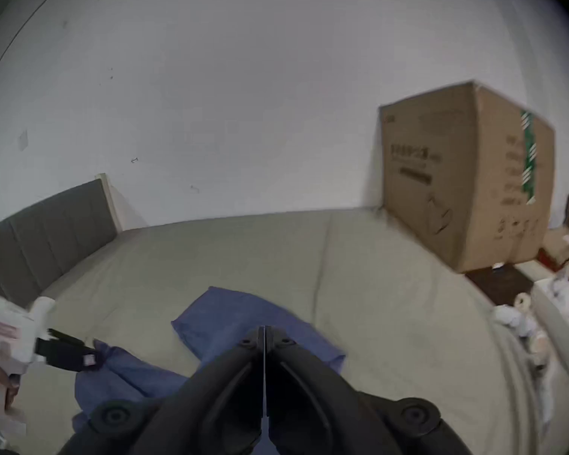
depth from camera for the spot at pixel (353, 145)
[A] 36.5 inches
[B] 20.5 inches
[A]
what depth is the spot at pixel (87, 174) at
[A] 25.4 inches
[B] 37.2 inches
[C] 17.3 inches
[B]
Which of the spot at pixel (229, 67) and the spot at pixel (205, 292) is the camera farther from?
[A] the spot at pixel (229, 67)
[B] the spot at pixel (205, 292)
[A]
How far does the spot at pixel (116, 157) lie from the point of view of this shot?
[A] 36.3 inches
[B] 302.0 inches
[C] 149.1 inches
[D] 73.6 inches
[A]
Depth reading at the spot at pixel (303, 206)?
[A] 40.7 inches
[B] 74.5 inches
[A]
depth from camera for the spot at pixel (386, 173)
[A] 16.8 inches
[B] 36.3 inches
[B]
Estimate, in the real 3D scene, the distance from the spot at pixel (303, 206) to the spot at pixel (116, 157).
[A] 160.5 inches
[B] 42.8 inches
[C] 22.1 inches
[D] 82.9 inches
[B]
